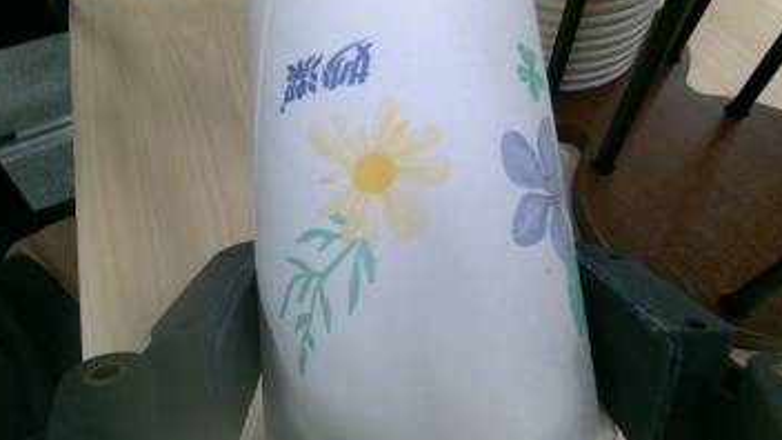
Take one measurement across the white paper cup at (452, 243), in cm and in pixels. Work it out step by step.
Real size ≈ 4.4 cm
Edges: (256, 246), (571, 242)
Size in the image = √((571 − 256)² + (246 − 242)²) = 315 px
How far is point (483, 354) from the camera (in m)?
0.06
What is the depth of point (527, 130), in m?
0.06
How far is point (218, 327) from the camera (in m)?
0.06
